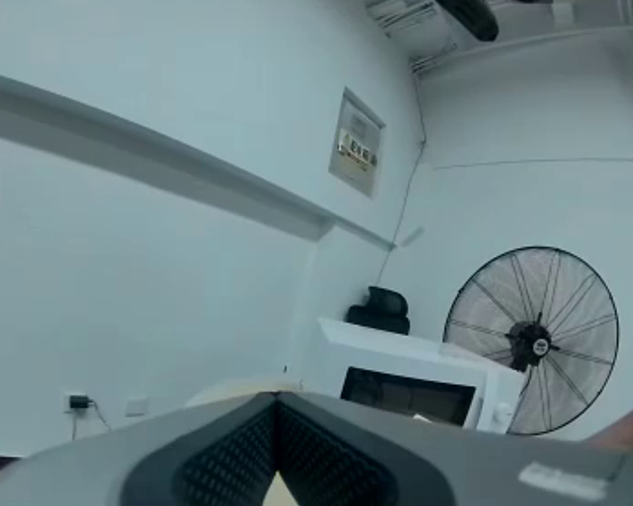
<question>How far is pixel 508,347 away from pixel 472,251?
A: 78cm
B: 142cm</question>
<answer>A</answer>
<question>Quick one: depth of pixel 251,305?
A: 131cm
B: 69cm
C: 247cm</question>
<answer>A</answer>
<question>Which has the larger distance to the camera, pixel 430,77 or pixel 472,251?
A: pixel 430,77
B: pixel 472,251</question>
<answer>A</answer>
<question>Can you tell how far pixel 296,356 is from the camera?
A: 325cm
B: 150cm
C: 701cm</question>
<answer>B</answer>
<question>quick q: pixel 508,347 farther from cam than pixel 44,358?
A: No
B: Yes</question>
<answer>B</answer>
<question>How far is pixel 296,356 located from pixel 430,77?
A: 112cm
B: 241cm</question>
<answer>B</answer>
<question>Find the depth of pixel 178,258.
A: 15cm
B: 29cm
C: 103cm
D: 54cm</question>
<answer>C</answer>
